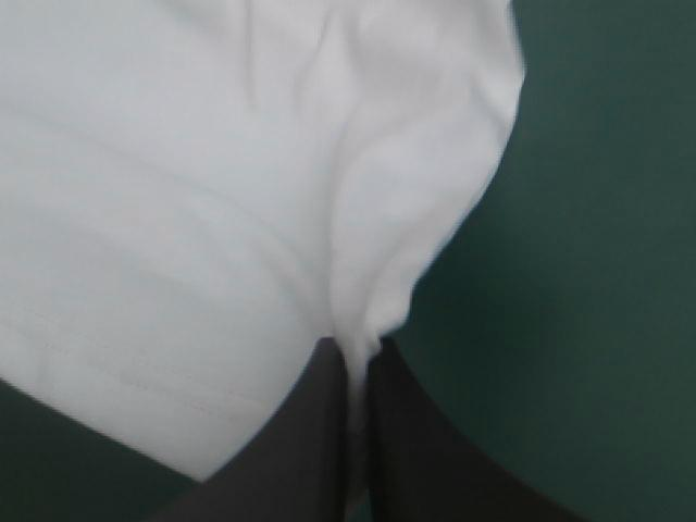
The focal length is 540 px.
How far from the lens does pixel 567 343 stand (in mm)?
217

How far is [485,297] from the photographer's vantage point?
22.4 centimetres

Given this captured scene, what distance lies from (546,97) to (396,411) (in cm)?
17.3

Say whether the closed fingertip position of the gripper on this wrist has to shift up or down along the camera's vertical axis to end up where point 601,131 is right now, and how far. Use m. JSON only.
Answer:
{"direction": "up", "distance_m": 0.074}

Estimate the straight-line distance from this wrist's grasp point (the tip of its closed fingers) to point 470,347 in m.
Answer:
0.115

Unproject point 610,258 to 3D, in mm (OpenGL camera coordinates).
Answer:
(104, -9, -214)

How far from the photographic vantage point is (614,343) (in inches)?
8.39

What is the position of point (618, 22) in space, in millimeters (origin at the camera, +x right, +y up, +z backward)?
(108, 85, -217)

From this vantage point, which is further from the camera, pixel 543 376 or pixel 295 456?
pixel 543 376

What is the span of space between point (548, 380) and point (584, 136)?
0.326 feet

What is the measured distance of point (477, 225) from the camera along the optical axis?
22.4cm

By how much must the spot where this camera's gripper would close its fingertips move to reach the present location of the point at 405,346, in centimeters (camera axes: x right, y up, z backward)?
(2.3, -1.5, -10.7)

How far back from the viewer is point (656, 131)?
0.695ft

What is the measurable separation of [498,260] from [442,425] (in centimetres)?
14.8

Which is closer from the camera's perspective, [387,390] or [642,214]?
[387,390]

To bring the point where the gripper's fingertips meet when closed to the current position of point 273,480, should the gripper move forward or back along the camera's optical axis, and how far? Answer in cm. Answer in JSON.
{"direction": "back", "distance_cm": 5.4}

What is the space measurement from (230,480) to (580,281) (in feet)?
0.602

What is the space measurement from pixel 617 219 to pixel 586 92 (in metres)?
0.052

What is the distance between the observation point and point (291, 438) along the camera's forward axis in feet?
0.259

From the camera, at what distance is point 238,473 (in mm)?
70

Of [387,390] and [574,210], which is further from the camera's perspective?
[574,210]

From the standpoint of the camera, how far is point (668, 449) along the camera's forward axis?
0.209 meters

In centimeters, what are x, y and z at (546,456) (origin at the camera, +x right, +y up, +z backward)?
(8.0, -8.9, -21.8)

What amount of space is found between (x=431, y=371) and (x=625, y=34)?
0.158m

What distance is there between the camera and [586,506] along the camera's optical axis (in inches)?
8.48
